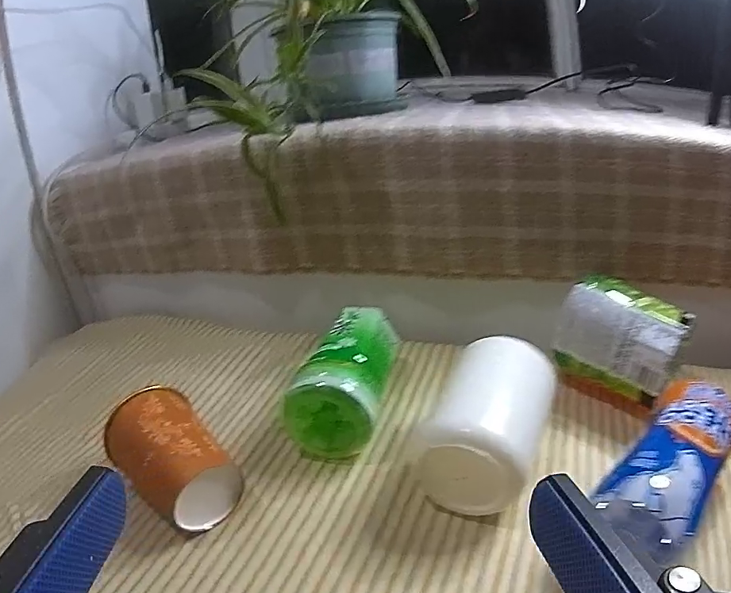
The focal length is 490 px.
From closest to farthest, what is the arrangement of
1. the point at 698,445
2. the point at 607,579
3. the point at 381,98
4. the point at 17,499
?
the point at 607,579
the point at 698,445
the point at 17,499
the point at 381,98

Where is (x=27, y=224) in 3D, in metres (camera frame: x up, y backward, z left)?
(0.103, -0.535, 0.447)

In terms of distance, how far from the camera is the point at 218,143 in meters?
0.460

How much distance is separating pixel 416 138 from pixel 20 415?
0.463 meters

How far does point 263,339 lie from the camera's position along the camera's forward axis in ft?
1.626

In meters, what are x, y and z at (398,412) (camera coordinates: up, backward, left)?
(-0.090, -0.374, -0.026)

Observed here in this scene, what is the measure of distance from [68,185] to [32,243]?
107 millimetres

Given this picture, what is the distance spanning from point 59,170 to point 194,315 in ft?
0.925

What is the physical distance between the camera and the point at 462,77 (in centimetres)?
110.6

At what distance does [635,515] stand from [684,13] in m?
1.218

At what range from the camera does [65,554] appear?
0.070 m

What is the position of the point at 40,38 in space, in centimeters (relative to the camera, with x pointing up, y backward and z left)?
(36.9, -49.5, 43.6)

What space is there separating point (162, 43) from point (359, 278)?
677 mm

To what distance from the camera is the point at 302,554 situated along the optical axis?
25.8 cm

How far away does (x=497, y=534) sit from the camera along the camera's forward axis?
0.258 metres

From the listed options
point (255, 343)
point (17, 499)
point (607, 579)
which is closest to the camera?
point (607, 579)

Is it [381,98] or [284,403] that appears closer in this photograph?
[284,403]

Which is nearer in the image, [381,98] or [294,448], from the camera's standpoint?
[294,448]

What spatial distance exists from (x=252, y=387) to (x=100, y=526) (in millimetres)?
339

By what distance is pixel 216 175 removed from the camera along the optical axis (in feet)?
1.499

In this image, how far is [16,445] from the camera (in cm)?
35.2

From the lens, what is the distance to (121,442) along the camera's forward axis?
278mm

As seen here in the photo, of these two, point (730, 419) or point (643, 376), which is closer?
point (730, 419)
